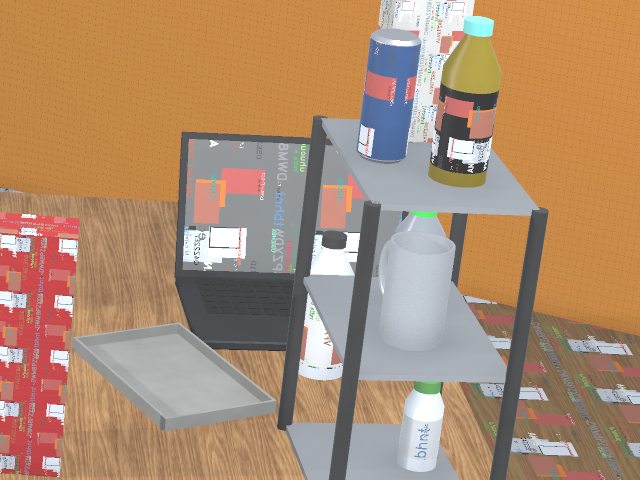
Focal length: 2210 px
Who is nearer to the camera, the mug near 415,289 or the tray near 173,376? the mug
Tell me how far it is between the mug near 415,289 and the spot at 377,219. approx. 0.5 ft
Let me know whether the bottle near 466,109 is farther from the camera than 3 ft. Yes or no? yes
I'd like to know the distance between the bottle near 466,109 and the tray near 173,376. approx. 2.0 ft
Camera distance of the spot at 112,98? approx. 16.3 ft
What's the z-distance of the spot at 147,34 from the camera? approx. 16.0 ft
the depth at the spot at 463,101? approx. 7.4 ft
